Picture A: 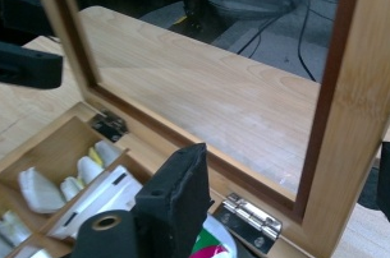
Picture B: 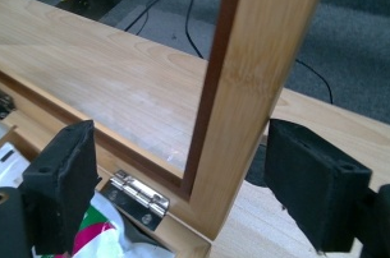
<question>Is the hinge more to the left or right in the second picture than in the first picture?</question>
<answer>left</answer>
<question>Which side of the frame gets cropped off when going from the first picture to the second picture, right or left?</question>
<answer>left</answer>
